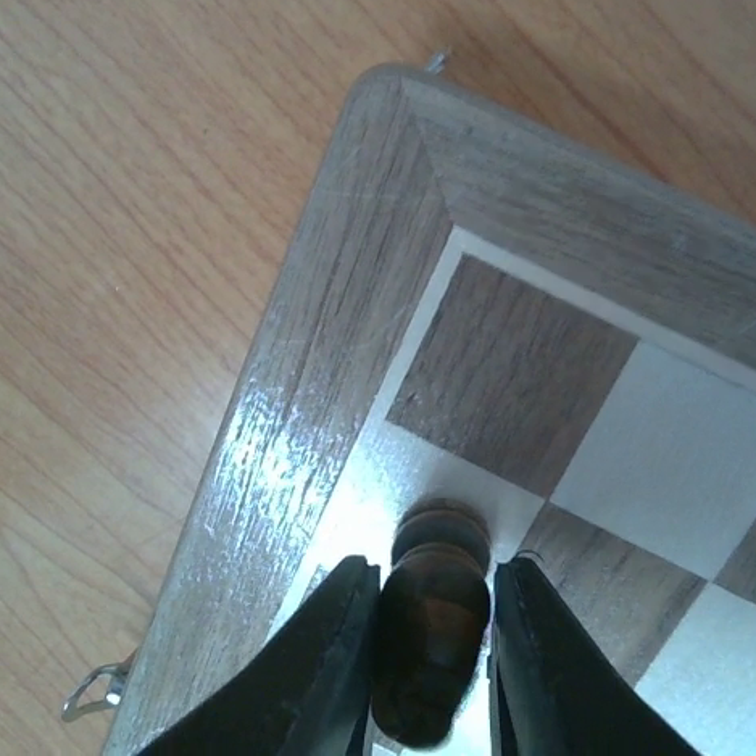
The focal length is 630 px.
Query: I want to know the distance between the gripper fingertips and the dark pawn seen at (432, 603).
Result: 13 millimeters
